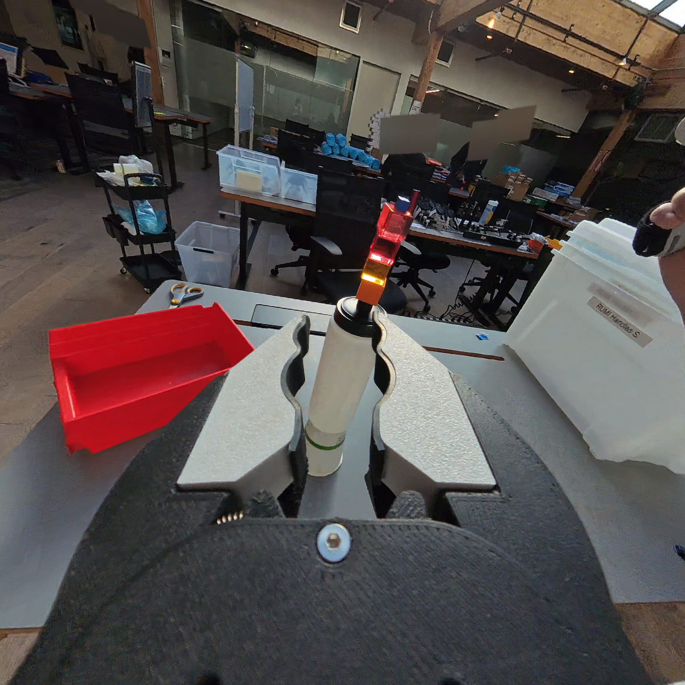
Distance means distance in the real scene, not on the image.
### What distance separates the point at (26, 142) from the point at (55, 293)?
426 cm

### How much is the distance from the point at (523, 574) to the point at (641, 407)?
81 cm

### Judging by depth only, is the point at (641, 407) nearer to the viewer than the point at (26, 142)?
yes

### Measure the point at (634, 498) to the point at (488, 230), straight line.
226 cm

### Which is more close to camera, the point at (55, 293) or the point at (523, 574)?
the point at (523, 574)

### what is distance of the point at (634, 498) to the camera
61 cm

